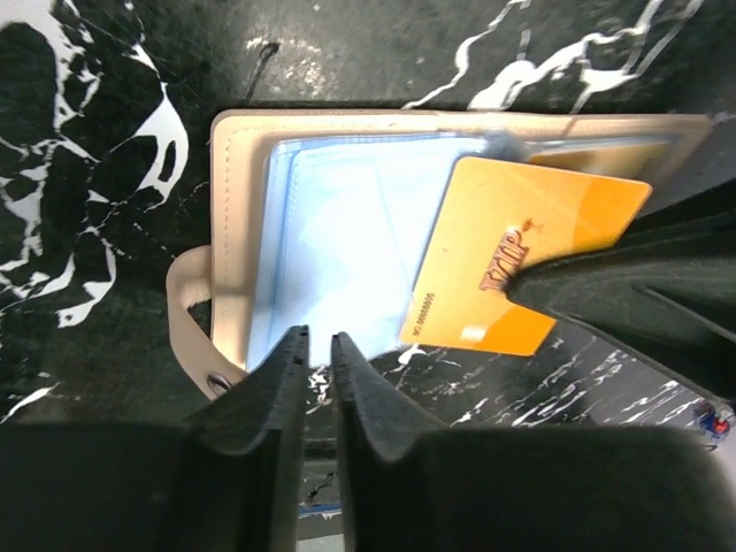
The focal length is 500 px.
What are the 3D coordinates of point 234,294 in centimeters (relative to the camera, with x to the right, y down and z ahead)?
(-4.1, 0.6, 15.0)

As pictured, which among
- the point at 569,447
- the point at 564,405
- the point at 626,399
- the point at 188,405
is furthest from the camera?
the point at 626,399

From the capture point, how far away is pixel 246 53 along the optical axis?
0.103 metres

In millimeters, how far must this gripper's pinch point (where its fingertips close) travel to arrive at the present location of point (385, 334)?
46

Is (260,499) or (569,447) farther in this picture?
(260,499)

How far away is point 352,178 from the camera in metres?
0.135

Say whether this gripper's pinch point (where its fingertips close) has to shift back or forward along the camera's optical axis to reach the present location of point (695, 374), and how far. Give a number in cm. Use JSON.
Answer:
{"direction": "forward", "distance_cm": 2.1}

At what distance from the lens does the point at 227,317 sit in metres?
0.156

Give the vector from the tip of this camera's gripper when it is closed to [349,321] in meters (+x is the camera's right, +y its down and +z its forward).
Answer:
(0.008, -0.003, 0.029)

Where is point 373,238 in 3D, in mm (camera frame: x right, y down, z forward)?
(1, -11, 153)

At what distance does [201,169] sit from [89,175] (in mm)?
26

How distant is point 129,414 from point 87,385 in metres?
0.027

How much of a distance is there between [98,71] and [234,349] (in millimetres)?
99

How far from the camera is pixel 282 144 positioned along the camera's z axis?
0.392 feet

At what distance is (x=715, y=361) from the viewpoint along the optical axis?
0.551 ft

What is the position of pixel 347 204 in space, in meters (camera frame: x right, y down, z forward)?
(-0.006, -0.020, 0.141)

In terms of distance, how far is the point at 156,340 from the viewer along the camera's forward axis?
0.520ft

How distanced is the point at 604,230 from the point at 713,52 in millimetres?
62

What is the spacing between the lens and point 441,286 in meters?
0.173

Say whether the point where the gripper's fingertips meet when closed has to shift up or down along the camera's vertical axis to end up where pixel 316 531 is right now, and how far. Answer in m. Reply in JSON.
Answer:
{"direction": "down", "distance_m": 0.180}

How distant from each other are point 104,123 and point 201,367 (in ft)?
0.223

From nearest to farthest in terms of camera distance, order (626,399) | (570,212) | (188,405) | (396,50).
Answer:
(396,50), (570,212), (188,405), (626,399)

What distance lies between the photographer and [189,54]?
0.099m

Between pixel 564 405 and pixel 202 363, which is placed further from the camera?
pixel 564 405

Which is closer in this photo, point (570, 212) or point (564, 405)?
point (570, 212)

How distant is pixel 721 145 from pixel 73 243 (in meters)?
0.223

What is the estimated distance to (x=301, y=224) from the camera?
0.139m
